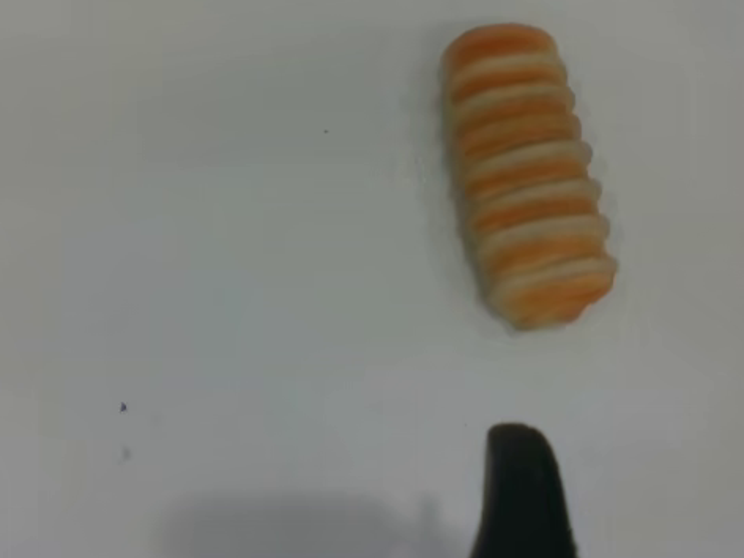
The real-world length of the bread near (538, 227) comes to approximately 6 inches.
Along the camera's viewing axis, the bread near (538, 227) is 17 inches out.
